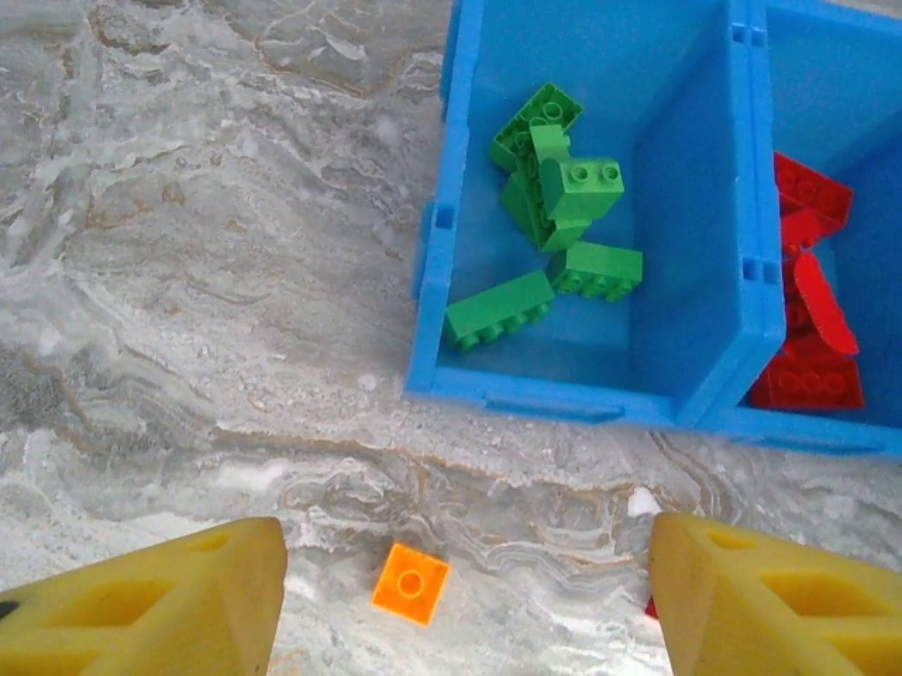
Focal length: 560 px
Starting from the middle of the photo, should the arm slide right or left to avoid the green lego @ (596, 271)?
left
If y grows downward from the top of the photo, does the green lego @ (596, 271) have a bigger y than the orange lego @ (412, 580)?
no
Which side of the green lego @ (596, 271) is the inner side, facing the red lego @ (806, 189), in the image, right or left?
right
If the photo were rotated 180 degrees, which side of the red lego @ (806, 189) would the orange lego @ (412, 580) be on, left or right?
right
